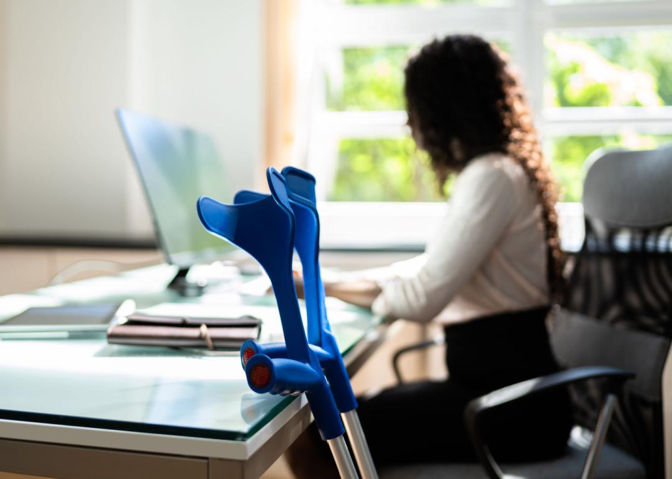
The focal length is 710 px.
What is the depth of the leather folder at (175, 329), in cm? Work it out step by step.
Edges: (108, 329), (260, 333)
Real size ~ 22.0 cm
Apparent size = sqrt((260 - 108)**2 + (333 - 329)**2) = 152 px
Depth = focal length * real size / apparent size = 710 * 22.0 / 152 = 102.8 cm
